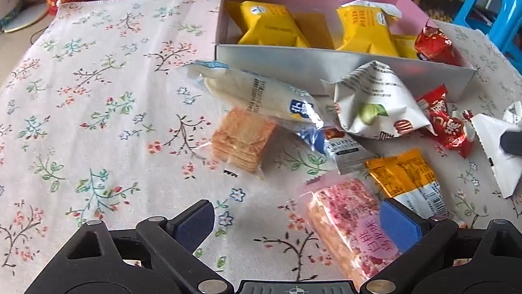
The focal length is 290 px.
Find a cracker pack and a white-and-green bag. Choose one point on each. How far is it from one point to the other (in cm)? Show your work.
Cracker pack: at (242, 137), depth ≈ 18.2 cm
White-and-green bag: at (374, 103), depth ≈ 18.6 cm
Difference in the image plane ≈ 9.0 cm
Depth difference = 18.6 - 18.2 = 0.4 cm
Total distance = √(difference in the image plane² + depth difference²) = √(9.0² + 0.4²) = 9.0 cm
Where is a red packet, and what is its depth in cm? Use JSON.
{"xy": [445, 120], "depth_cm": 21.2}
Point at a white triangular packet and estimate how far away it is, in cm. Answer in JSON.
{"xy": [497, 164], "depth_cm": 19.6}
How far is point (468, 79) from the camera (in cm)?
25.7
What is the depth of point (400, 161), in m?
0.198
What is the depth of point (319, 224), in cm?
15.5
